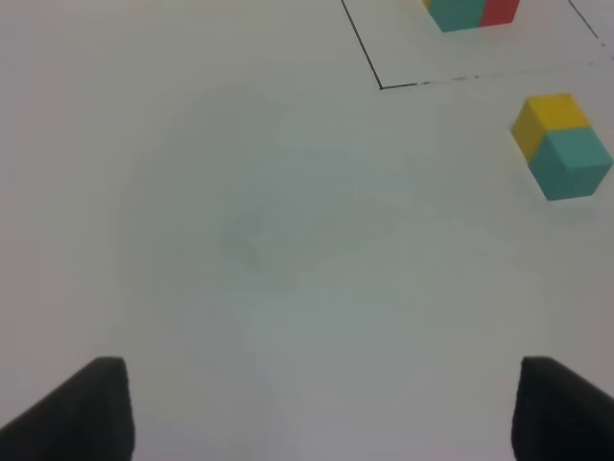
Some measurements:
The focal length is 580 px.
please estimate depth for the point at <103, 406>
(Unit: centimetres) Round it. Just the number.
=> 10
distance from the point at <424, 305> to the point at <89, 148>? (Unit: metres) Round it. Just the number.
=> 0.30
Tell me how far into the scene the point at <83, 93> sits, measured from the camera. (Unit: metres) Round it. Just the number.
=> 0.52
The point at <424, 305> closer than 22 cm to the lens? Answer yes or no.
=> No.
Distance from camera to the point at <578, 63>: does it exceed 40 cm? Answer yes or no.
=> Yes.
